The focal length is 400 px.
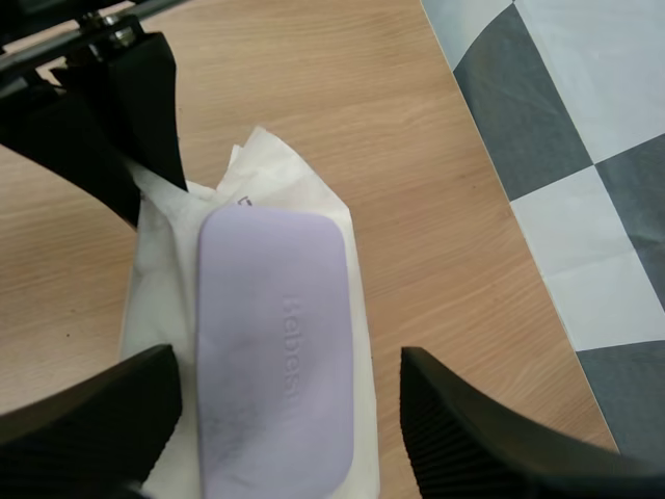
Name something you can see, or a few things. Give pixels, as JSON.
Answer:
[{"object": "closed purple lid", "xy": [274, 343]}]

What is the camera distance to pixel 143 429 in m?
0.094

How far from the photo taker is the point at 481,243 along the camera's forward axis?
0.366m

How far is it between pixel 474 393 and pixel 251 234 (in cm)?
8.3

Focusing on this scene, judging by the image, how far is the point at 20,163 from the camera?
0.801ft

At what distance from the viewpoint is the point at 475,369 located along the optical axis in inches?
13.05

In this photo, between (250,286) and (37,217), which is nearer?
(250,286)

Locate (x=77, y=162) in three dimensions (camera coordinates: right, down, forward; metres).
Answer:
(-0.077, -0.027, 0.120)

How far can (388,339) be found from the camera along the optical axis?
0.308 m

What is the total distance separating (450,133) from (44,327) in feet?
1.162

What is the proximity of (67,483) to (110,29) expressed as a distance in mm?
109

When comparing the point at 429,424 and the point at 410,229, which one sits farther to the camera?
the point at 410,229

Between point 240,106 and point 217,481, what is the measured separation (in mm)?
265

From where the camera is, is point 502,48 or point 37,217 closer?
point 37,217

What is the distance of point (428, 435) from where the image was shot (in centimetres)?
9.1

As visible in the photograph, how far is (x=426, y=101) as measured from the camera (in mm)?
382

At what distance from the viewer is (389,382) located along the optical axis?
0.984ft

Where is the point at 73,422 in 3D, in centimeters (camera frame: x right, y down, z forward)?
(-4.5, 2.9, 6.8)
